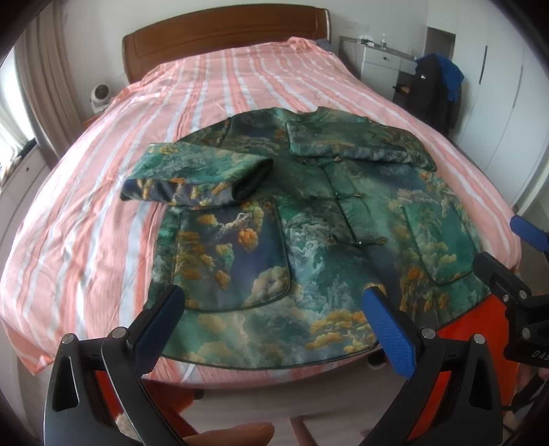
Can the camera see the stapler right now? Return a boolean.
false
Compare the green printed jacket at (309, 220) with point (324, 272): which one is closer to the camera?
point (324, 272)
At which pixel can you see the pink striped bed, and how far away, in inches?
(220, 86), 32.8 inches
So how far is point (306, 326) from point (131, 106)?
around 46.6 inches
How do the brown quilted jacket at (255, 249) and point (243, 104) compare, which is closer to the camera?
brown quilted jacket not visible
